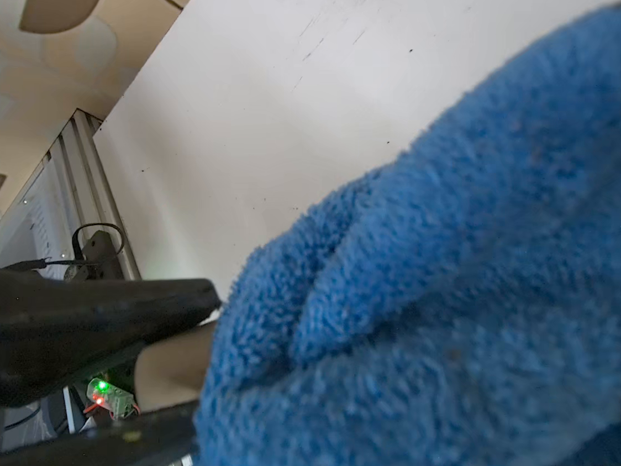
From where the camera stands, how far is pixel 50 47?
0.435 metres

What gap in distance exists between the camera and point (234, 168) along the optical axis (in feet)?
1.005

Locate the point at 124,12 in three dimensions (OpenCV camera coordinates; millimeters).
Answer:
(-241, -265, 455)

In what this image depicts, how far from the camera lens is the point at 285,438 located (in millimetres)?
68

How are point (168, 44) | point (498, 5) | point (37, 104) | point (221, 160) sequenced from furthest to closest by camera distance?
point (37, 104) → point (168, 44) → point (221, 160) → point (498, 5)

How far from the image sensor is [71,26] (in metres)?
0.433

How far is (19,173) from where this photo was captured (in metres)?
0.510

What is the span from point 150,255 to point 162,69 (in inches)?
8.04

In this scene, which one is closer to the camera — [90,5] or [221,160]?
[221,160]

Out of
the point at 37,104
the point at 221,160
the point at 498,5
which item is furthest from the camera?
the point at 37,104

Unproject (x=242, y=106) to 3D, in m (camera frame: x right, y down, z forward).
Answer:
(-0.060, -0.104, 0.319)

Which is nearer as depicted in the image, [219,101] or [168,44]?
[219,101]

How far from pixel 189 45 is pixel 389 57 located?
24.3 centimetres

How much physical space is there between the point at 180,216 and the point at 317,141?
0.144 meters

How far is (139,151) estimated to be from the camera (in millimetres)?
389

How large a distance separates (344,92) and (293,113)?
4.4 centimetres

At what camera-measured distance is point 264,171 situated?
28.8 centimetres

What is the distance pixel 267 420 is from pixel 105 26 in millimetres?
540

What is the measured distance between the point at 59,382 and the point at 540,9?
0.281 m

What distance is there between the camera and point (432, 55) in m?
0.238

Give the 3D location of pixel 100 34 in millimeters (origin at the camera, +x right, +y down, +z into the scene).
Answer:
(-271, -239, 455)

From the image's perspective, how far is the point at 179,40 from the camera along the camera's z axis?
40.2cm
